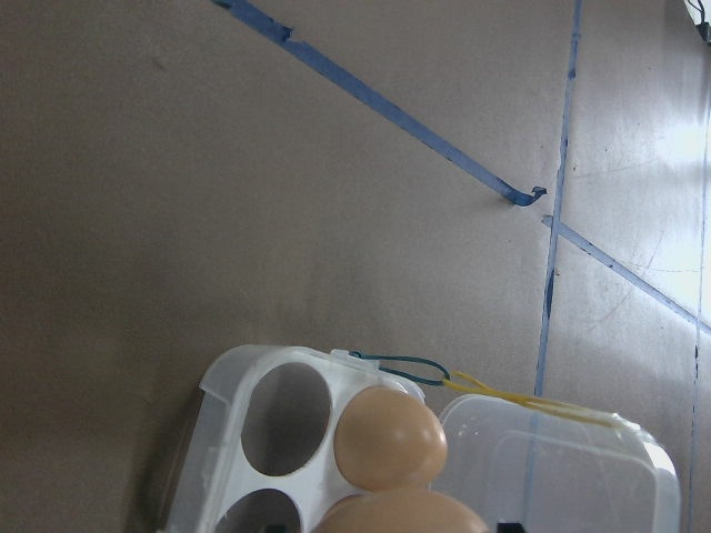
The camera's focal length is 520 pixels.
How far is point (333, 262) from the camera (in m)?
0.253
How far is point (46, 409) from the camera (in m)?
0.168
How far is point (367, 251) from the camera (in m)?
0.269
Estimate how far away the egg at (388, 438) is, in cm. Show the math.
Actual size ≈ 4.5 cm
Endpoints: (334, 438), (444, 438)
Size in the image = 444 - 334 = 110 px
Distance from the camera = focal length * actual size / size in the image = 520 * 4.5 / 110 = 21.3 cm
